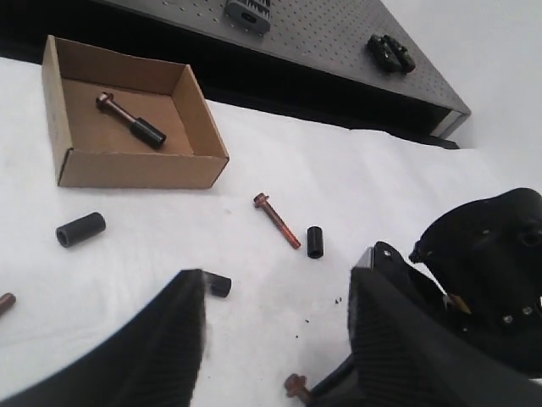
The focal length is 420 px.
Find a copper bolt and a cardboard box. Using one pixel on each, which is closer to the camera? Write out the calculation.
Copper bolt: at (260, 201), depth ~ 45.9 cm
Cardboard box: at (198, 160), depth ~ 40.0 cm
Depths: 40.0 < 45.9
Closer: cardboard box
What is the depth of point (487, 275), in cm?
22.2
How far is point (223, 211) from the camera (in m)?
0.44
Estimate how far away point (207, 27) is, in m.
0.56
